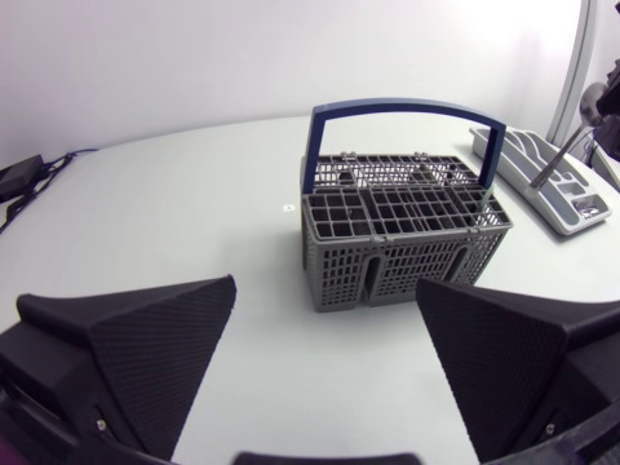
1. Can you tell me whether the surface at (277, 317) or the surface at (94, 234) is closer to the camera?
the surface at (277, 317)
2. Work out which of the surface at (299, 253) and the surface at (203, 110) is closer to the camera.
the surface at (299, 253)
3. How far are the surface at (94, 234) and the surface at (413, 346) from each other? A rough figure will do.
roughly 51 centimeters
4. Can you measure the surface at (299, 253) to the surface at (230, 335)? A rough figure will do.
roughly 14 centimeters
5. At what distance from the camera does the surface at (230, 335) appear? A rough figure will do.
roughly 30 centimeters
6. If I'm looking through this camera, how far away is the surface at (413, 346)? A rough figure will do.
roughly 29 centimeters
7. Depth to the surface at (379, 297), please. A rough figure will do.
roughly 32 centimeters
